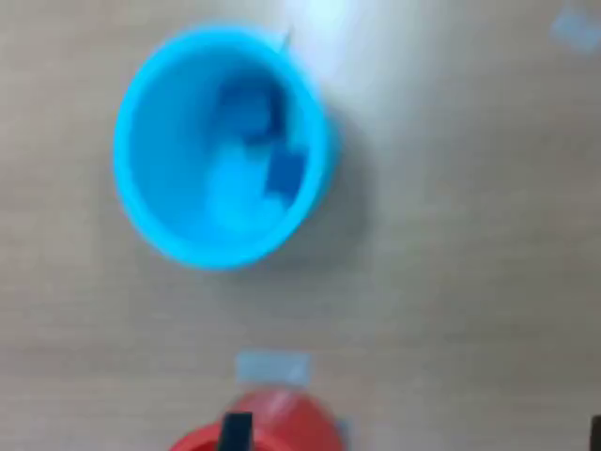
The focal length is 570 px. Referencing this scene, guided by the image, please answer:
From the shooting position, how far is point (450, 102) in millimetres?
294

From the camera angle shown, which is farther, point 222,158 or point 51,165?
point 51,165

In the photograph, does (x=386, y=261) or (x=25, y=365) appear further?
(x=25, y=365)

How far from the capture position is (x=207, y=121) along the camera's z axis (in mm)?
311

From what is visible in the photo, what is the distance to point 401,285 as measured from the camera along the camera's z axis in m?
0.311

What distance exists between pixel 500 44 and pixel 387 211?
99mm

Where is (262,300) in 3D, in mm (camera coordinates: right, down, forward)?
(-21, 42, 331)

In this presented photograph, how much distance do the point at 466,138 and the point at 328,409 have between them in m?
0.167

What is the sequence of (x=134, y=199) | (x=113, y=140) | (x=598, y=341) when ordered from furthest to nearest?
1. (x=113, y=140)
2. (x=598, y=341)
3. (x=134, y=199)

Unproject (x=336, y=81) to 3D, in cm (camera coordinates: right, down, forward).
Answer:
(2.0, -7.8, 30.7)

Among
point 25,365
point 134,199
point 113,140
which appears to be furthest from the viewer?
point 25,365

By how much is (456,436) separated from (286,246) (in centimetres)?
13.8

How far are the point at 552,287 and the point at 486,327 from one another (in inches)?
1.51

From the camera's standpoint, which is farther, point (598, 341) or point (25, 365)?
point (25, 365)

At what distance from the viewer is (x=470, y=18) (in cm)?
28.8

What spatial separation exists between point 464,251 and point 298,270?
9.1cm

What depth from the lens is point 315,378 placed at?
0.328 metres

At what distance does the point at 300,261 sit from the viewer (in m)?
0.323

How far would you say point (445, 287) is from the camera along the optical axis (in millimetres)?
306

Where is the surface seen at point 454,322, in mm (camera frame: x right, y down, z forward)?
(83, 51, 307)

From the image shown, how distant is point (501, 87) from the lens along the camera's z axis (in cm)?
28.8

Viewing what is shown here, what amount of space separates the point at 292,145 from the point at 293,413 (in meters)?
0.141

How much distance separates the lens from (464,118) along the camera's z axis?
294mm
